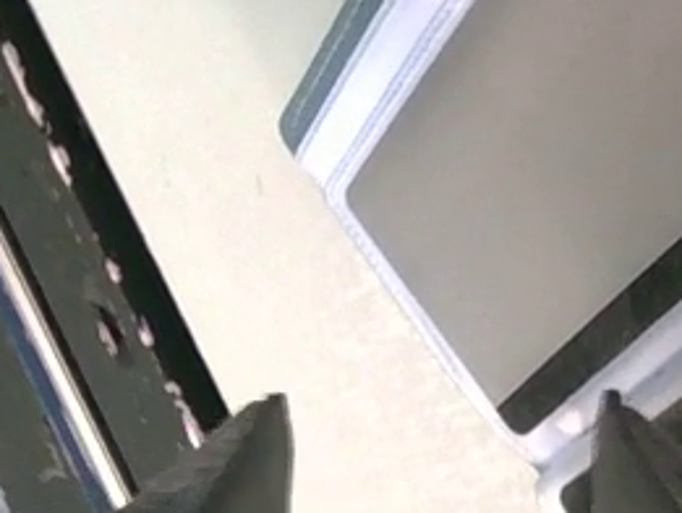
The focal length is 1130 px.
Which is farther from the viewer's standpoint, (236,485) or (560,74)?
(560,74)

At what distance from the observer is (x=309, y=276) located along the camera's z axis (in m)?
0.23

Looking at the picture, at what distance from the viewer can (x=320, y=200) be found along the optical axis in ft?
0.73

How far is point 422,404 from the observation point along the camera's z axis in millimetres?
219

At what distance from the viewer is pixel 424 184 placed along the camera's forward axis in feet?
0.61

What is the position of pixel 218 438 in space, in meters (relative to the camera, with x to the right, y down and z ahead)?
(-0.013, 0.020, 0.128)

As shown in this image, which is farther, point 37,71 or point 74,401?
point 74,401

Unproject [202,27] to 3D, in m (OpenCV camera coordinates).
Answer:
(-0.027, -0.047, 0.236)

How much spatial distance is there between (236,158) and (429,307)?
6.5cm

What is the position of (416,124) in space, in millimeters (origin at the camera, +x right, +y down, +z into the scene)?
(13, -21, 184)

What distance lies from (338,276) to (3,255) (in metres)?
0.14

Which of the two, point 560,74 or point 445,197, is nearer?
point 560,74

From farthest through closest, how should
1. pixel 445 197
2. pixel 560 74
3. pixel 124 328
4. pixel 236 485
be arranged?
pixel 124 328 → pixel 445 197 → pixel 560 74 → pixel 236 485

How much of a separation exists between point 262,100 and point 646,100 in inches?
3.79

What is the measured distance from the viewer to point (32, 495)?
0.35 metres

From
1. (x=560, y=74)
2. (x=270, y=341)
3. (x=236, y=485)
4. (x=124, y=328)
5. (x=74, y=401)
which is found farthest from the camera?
(x=74, y=401)

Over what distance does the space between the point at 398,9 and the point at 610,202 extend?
4.8 cm

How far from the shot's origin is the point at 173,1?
241 millimetres

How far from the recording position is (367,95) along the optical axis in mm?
192

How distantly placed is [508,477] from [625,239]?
0.211 ft

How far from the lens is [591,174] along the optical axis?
0.529 feet

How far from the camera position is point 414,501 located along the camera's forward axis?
229 millimetres

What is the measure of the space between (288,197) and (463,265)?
56 millimetres
